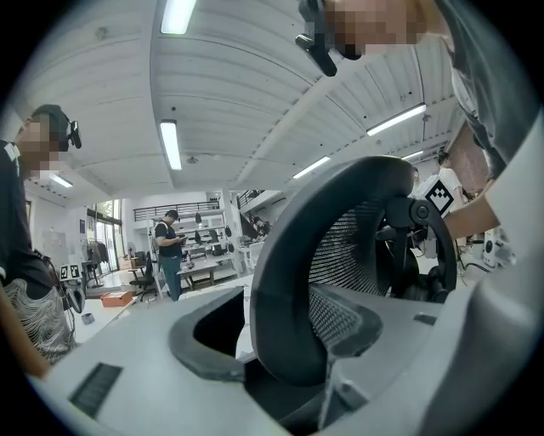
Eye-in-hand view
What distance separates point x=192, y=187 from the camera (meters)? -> 3.34 m.
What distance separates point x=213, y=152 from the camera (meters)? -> 2.39 m.
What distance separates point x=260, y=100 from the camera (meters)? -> 1.43 m.
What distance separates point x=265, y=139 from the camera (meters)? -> 2.30 m.
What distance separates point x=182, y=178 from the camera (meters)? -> 3.03 m.
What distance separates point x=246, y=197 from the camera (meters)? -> 5.89 m.
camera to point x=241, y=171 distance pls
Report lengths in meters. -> 3.53 m.
